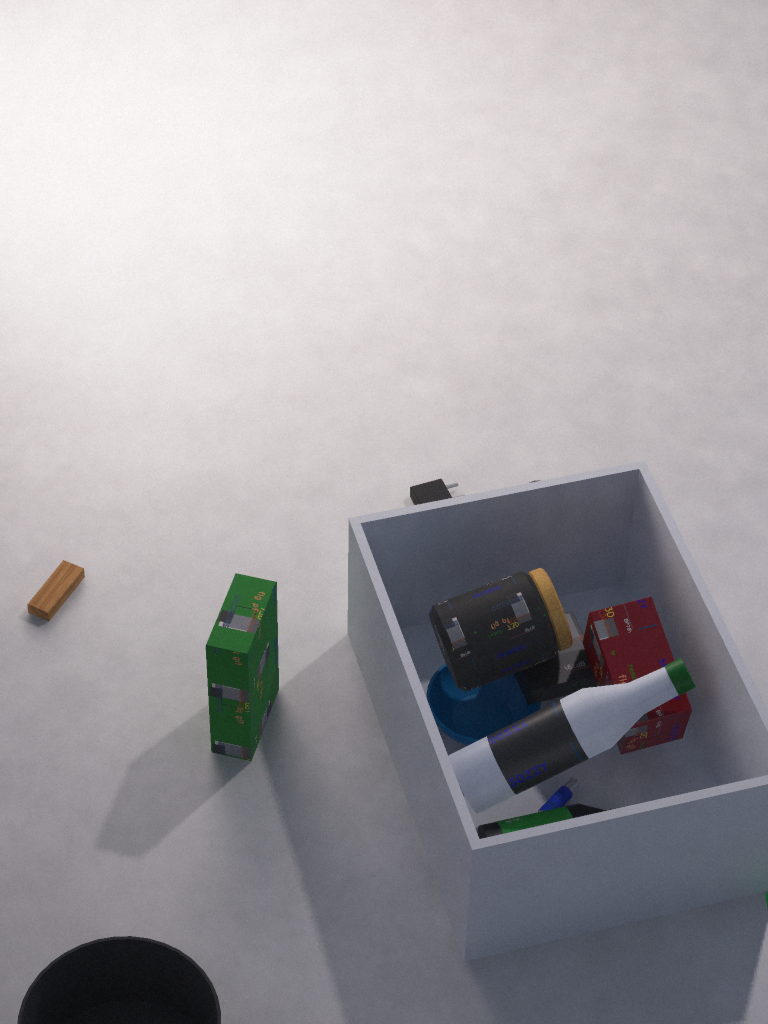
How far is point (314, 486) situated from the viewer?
2658mm

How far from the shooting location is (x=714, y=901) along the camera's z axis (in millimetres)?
2300

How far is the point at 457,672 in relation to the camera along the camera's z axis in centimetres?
234.9

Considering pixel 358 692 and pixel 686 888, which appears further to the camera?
pixel 358 692

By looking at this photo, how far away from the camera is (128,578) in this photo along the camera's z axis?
2.56 metres

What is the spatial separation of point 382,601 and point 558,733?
0.20 m

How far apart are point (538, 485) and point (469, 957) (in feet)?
1.53

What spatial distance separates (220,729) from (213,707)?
1.25 inches

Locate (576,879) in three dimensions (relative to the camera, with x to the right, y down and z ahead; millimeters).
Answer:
(169, 323, 2209)

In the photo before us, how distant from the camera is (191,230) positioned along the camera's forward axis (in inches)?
115.77

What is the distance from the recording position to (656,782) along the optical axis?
2.39 meters

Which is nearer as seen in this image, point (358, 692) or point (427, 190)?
point (358, 692)

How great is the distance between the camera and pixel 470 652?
7.680 ft

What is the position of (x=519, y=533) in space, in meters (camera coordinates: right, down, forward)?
(0.133, 0.021, 2.466)

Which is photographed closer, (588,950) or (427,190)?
(588,950)

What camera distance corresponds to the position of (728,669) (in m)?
2.30

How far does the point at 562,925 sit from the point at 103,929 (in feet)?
1.36
